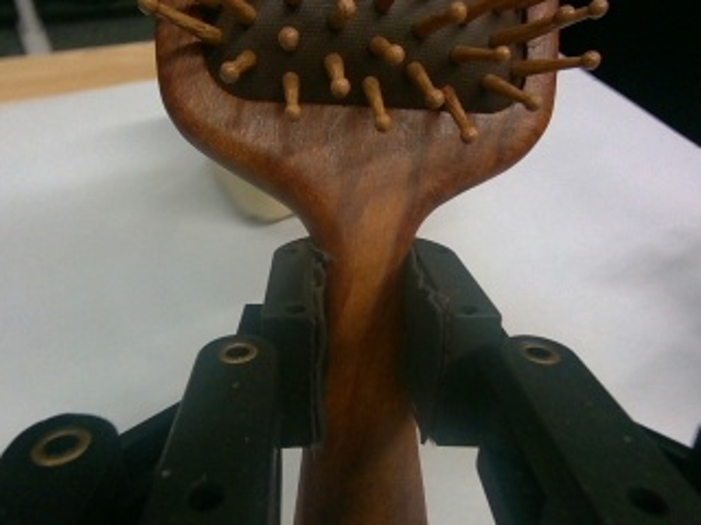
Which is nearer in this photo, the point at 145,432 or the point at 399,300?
the point at 145,432

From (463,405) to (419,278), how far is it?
0.076ft

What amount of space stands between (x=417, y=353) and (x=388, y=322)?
10 millimetres

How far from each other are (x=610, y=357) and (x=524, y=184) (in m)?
0.151

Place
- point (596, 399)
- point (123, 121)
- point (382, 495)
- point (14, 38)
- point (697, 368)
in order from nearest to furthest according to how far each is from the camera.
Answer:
point (596, 399)
point (382, 495)
point (697, 368)
point (123, 121)
point (14, 38)

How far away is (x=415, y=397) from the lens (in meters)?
0.086

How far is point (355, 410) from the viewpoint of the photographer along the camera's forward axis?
9.0 centimetres

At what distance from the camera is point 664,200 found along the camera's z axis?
41.6 centimetres

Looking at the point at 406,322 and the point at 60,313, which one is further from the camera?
the point at 60,313

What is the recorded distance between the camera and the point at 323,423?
0.256 ft

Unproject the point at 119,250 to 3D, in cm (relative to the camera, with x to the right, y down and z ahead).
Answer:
(-13.2, -0.7, 26.1)

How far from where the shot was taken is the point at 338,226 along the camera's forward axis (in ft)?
0.304

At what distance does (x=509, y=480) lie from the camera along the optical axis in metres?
0.066

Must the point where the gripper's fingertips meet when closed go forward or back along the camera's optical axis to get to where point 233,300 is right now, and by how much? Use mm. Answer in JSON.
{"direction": "forward", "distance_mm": 145}

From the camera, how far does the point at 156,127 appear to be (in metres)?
0.334

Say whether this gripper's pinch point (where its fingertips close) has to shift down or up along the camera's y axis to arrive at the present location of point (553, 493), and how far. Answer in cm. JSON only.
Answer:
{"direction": "down", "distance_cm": 1.8}

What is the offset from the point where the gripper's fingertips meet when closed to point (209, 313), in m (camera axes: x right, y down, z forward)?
(-0.078, 0.021, 0.136)

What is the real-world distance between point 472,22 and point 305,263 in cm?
5.6

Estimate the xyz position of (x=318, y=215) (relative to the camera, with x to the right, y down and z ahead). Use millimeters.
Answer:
(-6, -9, 92)

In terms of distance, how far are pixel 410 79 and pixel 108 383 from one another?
19.7 cm

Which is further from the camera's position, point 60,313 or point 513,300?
point 513,300

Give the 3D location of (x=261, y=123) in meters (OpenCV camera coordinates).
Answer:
(-0.017, -0.027, 0.089)

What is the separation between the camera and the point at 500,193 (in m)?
0.371

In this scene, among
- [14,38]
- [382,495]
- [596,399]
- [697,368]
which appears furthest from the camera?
[14,38]

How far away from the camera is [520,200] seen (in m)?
0.373

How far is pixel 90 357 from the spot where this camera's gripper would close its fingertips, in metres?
0.171

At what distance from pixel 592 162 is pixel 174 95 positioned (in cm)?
42.3
